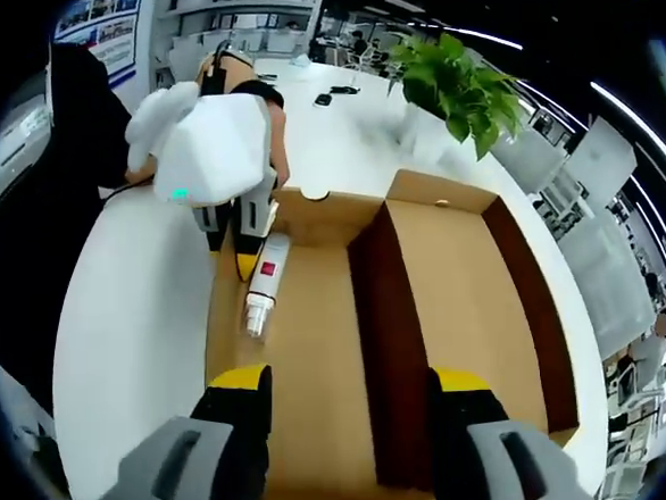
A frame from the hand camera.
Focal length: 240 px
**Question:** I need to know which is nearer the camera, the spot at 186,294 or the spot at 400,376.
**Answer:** the spot at 400,376

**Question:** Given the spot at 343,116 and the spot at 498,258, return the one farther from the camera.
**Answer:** the spot at 343,116

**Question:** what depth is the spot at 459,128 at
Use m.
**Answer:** 0.409 m

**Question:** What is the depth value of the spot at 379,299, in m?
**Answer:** 0.246 m

